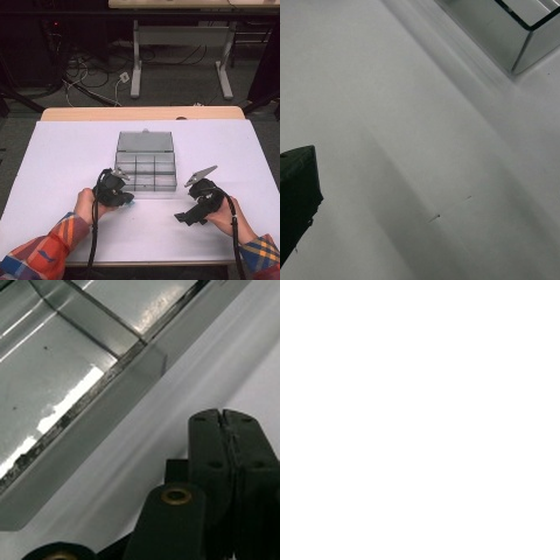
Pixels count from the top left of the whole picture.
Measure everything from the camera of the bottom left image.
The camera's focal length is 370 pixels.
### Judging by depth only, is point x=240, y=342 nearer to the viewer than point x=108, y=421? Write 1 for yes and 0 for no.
0

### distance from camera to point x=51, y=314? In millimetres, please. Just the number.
137

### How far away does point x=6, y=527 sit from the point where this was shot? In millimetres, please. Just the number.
94

